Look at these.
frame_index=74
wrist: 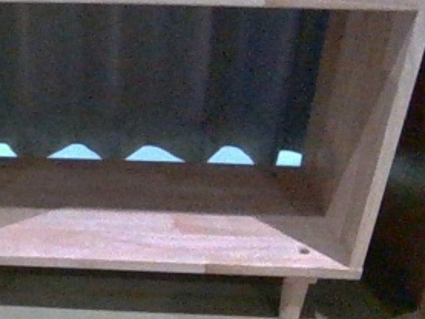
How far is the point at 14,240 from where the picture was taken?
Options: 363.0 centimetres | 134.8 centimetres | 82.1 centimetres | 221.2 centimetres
82.1 centimetres
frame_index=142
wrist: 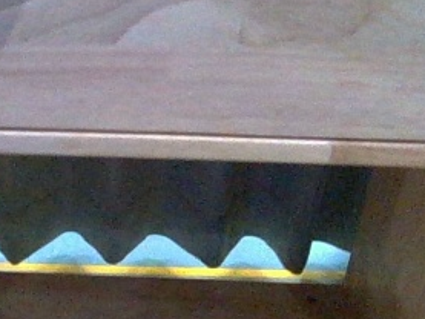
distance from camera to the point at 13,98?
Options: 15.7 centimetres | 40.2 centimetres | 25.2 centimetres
40.2 centimetres
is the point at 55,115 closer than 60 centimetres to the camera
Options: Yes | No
Yes
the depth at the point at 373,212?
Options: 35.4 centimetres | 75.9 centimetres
75.9 centimetres
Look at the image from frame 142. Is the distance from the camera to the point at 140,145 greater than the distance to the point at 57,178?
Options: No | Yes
No
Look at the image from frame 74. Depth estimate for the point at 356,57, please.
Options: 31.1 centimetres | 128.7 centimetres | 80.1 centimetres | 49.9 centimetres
80.1 centimetres
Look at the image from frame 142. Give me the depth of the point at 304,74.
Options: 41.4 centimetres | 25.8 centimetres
41.4 centimetres
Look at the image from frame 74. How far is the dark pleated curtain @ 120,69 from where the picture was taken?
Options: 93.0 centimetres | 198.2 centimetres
93.0 centimetres
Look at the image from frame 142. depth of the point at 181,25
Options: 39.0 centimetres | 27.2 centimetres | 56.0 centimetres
39.0 centimetres
